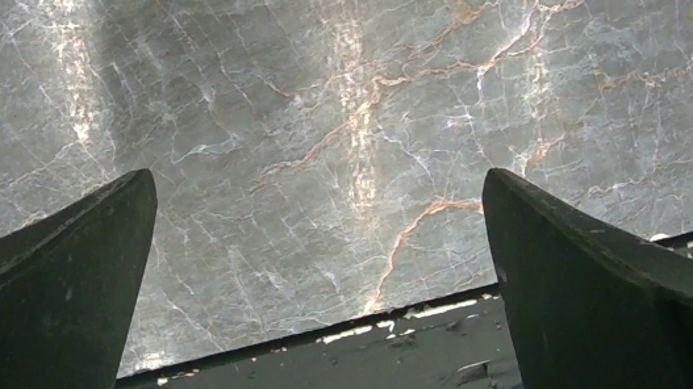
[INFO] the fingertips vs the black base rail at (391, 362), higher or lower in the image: Higher
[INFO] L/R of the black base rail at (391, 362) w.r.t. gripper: Right
